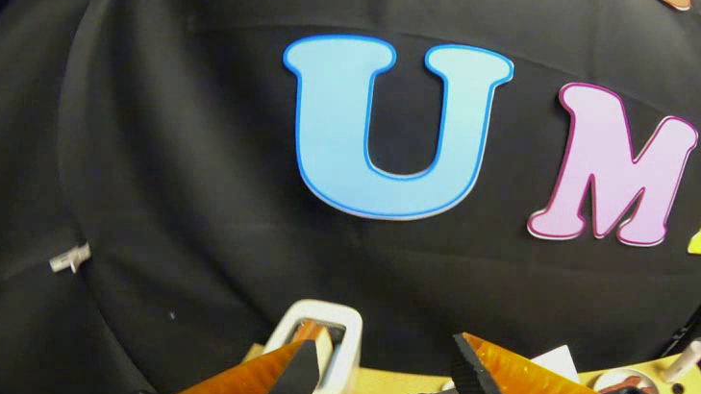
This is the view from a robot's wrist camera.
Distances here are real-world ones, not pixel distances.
<question>how far apart the spot at pixel (x=203, y=34) and the spot at pixel (x=228, y=210)
Tell me briefly.</question>
<answer>I'd say 35.0 cm.</answer>
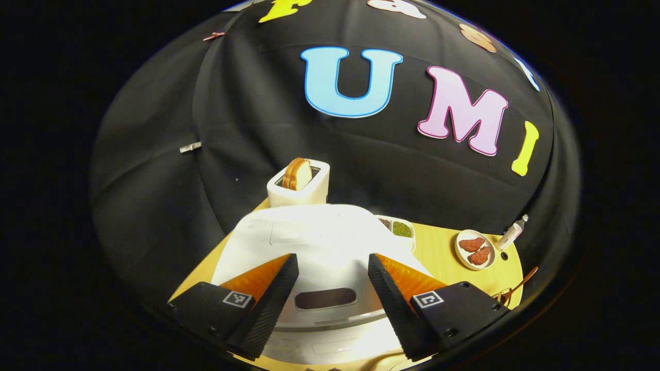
<question>how far apart the spot at pixel (x=348, y=137) and the spot at pixel (x=287, y=259)
Tell me briefly.</question>
<answer>I'd say 48.4 cm.</answer>
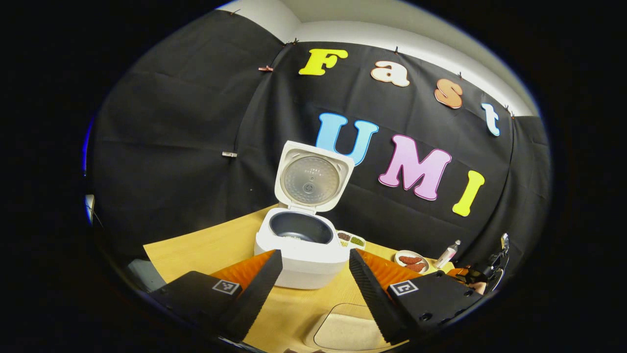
<question>how far apart the spot at pixel (x=342, y=289) and the spot at pixel (x=225, y=212)
Tell me briefly.</question>
<answer>I'd say 98.0 cm.</answer>
